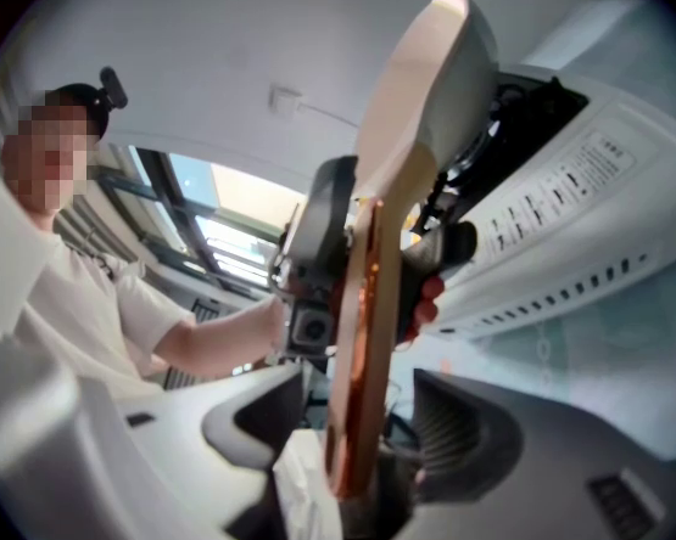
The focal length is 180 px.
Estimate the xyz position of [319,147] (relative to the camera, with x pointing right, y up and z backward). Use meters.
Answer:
(-0.074, 0.471, -0.641)

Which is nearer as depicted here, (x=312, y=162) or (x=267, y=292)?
(x=312, y=162)

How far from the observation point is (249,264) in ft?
7.80

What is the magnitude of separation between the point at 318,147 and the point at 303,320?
0.71m

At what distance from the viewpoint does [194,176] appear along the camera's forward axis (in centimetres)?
129.7

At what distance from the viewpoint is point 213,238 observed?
6.755ft

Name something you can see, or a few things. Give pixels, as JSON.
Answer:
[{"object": "handle", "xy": [367, 328]}]

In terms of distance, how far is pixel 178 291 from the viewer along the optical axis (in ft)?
14.16

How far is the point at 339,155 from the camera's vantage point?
2.126 feet

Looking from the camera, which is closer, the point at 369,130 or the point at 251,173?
the point at 369,130

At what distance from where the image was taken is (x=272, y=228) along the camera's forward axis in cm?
165.4

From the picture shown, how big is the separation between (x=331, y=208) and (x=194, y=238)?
2809 mm

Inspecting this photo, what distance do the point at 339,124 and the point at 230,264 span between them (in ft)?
8.58

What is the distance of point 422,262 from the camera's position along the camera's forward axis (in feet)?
0.39

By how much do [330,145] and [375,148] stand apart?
1.334 ft

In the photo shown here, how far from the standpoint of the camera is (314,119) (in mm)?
552

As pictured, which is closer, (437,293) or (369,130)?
(437,293)

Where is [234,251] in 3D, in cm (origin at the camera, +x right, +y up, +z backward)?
(-130.9, 24.9, -217.5)
